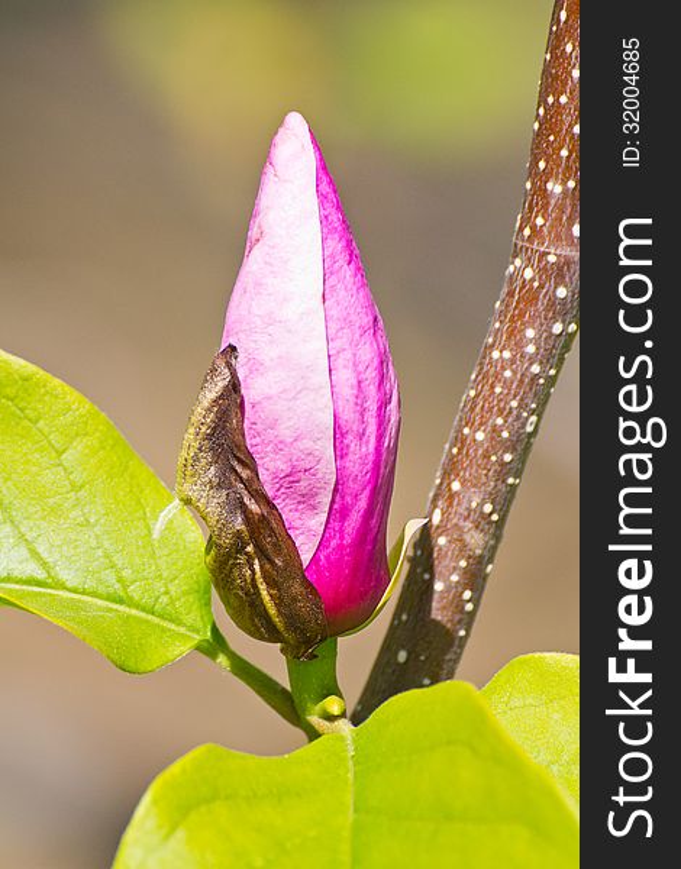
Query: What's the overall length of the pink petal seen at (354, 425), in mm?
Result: 57
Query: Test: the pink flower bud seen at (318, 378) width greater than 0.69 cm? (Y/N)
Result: Y
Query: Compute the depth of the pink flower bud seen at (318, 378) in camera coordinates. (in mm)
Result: 222
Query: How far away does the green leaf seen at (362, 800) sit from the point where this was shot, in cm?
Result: 20.9
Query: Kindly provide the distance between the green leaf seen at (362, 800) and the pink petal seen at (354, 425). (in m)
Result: 0.044
